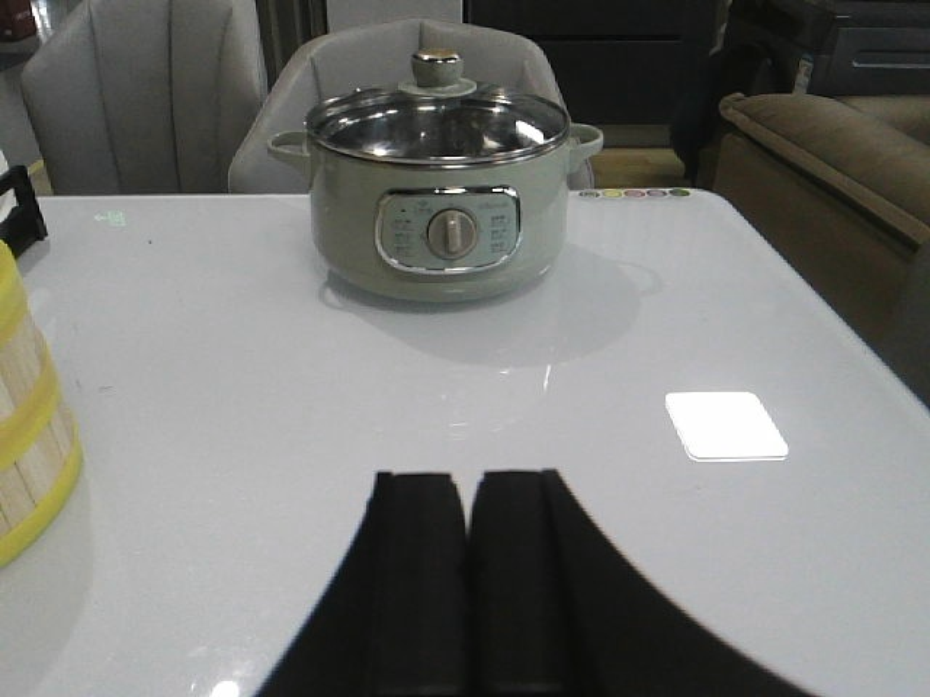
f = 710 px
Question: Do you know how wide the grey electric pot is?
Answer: My estimate is 10.1 in.

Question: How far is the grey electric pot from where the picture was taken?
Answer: 22.2 in.

